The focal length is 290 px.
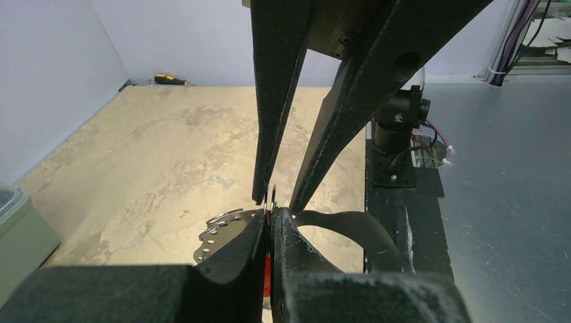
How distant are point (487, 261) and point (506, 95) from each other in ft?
1.458

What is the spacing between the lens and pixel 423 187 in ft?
1.594

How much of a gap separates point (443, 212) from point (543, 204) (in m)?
0.150

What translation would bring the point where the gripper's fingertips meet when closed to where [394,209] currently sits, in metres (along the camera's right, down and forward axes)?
(0.175, 0.050, 0.312)

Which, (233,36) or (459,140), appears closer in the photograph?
(459,140)

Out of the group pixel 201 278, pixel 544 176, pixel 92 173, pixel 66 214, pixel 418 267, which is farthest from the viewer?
pixel 92 173

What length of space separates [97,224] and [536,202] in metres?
0.722

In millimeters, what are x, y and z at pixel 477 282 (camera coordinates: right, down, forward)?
(241, 154, 369)

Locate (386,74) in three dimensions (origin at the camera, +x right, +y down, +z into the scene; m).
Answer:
(0.030, -0.028, 0.091)

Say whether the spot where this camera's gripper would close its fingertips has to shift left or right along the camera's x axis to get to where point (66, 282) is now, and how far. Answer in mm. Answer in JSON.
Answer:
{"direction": "left", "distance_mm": 18}

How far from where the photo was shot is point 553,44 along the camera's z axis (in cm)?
75.0

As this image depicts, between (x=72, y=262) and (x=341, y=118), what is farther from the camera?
(x=72, y=262)

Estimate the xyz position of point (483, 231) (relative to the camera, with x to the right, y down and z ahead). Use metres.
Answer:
(0.282, 0.100, 0.418)

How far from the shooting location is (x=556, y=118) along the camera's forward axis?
0.579 m

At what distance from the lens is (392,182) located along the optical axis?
494 mm

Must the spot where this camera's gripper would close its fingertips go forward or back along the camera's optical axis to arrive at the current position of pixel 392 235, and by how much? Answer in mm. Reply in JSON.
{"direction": "forward", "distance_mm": 281}

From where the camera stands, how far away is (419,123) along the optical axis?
0.468 meters

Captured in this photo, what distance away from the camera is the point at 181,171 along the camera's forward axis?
58.0 centimetres

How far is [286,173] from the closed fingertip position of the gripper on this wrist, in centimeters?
39.9

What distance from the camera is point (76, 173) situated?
60.8cm

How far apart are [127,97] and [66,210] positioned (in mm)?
404

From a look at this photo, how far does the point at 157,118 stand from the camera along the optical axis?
2.396 ft

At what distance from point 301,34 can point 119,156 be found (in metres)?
0.665

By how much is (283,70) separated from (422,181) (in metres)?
0.466

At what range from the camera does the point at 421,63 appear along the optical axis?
87 millimetres

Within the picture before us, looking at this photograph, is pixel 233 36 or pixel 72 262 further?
pixel 233 36

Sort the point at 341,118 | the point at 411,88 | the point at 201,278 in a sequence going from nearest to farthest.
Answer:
1. the point at 201,278
2. the point at 341,118
3. the point at 411,88
